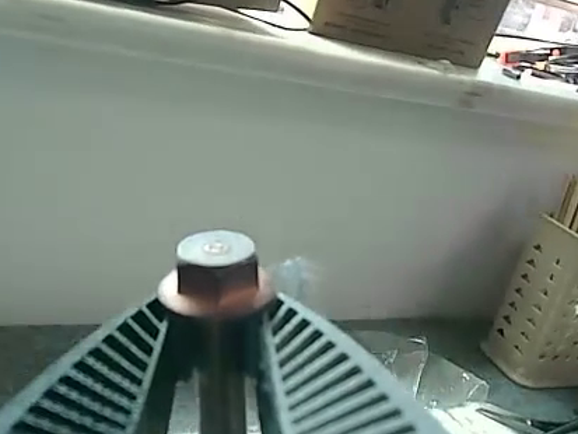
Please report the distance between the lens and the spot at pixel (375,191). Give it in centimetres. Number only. 58.9
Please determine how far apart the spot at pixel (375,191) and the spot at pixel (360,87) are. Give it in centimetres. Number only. 12.4
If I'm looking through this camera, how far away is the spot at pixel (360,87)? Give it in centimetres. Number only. 49.5
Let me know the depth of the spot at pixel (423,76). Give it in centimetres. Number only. 50.7
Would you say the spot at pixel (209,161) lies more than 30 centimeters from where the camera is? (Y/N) Y
